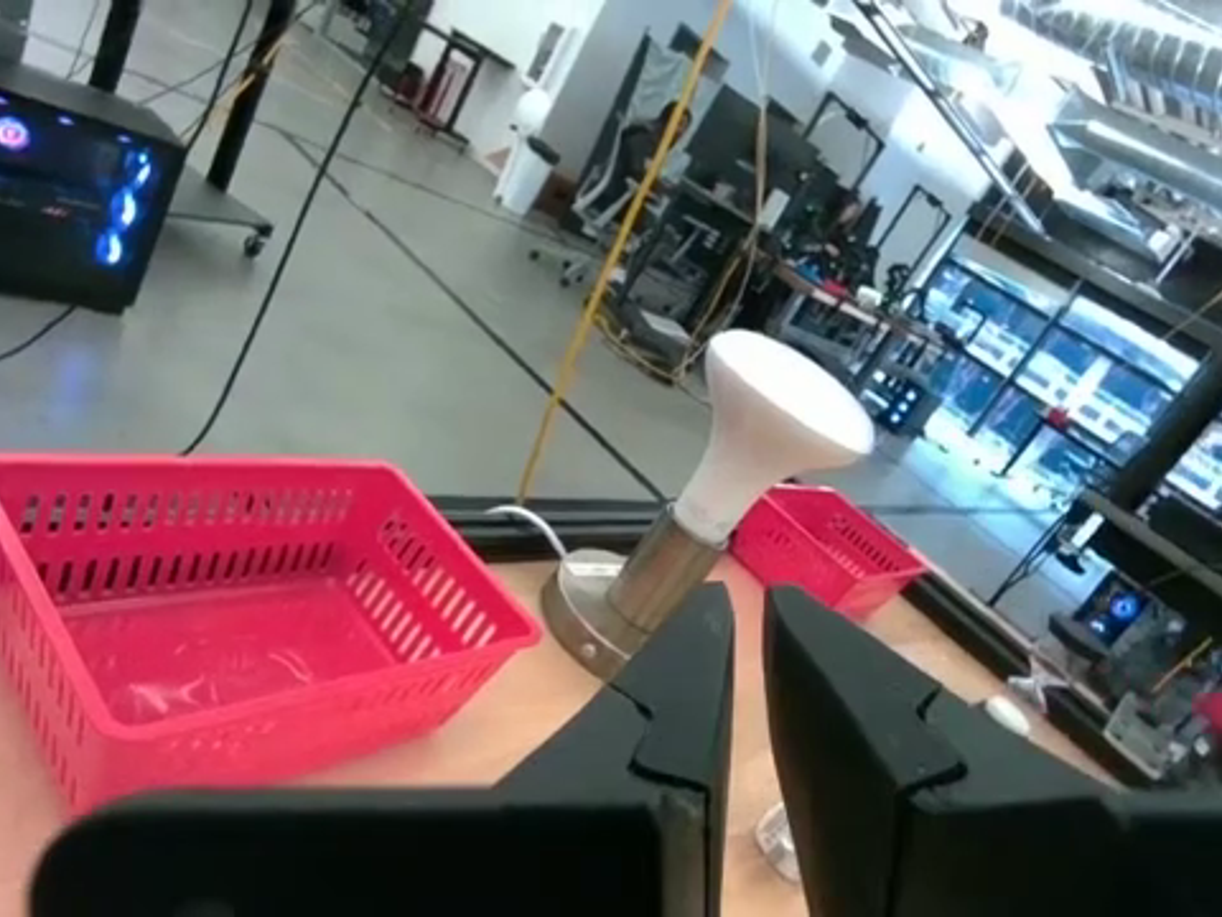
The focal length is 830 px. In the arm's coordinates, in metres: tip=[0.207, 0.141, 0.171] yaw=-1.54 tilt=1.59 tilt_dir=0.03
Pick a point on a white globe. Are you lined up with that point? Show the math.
White globe: at (777, 419)
Spot straight below the gripper: below the picture
Error right in the picture ≈ 0.055 m
Error up in the picture ≈ 0.251 m
Picture right, in the arm's axes = (cos(yaw), sin(yaw)) = (cos(-1.54), sin(-1.54)) = (0.031, -1.000)
Picture up, in the arm's axes = (-sin(yaw), cos(yaw)) = (1.000, 0.031)
Move = error right · picture right + error up · picture up = 0.055 · (0.031, -1.000) + 0.251 · (1.000, 0.031) = (0.253, -0.047) m
Goal = tip + move = (0.207, 0.141) + (0.253, -0.047) = (0.460, 0.094) m
Distance to move = √(0.253² + (-0.047)²) = 0.257 m
Lined up (within 0.02 m)? 0.257 ≥ 0.02, so no
